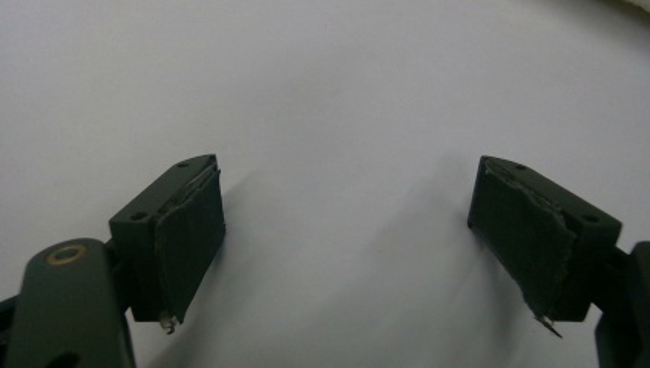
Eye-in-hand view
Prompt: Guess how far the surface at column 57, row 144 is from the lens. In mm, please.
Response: 109 millimeters.

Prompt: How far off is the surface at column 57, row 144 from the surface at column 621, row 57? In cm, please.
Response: 21.4 centimeters.

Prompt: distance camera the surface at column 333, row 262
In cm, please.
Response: 9.8 centimeters.

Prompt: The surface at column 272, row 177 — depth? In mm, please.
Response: 110 millimeters.

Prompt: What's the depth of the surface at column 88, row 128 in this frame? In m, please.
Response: 0.117 meters.

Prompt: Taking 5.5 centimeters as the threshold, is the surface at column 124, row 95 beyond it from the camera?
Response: Yes.

